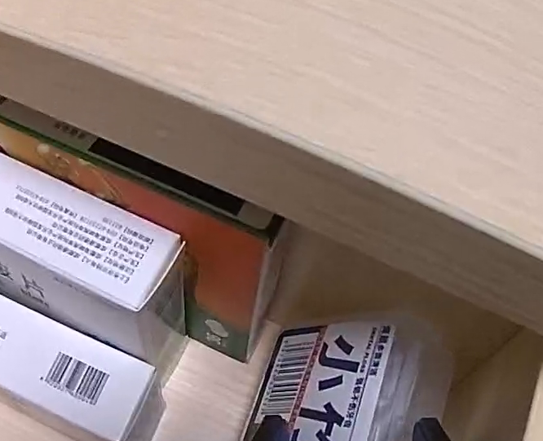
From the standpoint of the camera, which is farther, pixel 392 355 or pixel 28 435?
pixel 28 435

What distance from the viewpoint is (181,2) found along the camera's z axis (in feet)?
0.433

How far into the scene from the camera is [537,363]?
135 mm

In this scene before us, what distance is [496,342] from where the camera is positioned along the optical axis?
16.3 centimetres

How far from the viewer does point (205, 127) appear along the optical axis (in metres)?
0.119

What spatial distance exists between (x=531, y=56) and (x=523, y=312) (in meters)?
0.065

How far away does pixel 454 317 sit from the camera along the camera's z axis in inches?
6.29

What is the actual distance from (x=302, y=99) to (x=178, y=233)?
60 mm

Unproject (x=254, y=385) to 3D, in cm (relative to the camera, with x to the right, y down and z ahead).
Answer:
(-0.7, 5.8, 21.0)

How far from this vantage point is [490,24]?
0.142 m

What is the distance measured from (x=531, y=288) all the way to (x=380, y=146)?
0.132 ft

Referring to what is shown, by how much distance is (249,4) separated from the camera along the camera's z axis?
0.134 m

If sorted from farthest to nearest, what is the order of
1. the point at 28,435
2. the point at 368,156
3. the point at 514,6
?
the point at 28,435, the point at 514,6, the point at 368,156

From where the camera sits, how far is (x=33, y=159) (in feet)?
0.551

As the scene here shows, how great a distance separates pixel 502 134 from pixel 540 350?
5.5 centimetres

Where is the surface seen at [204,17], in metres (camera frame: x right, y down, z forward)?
(-0.016, -0.045, 0.130)

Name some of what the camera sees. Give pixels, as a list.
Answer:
- clear pack [337, 406]

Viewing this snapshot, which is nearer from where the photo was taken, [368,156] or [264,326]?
[368,156]
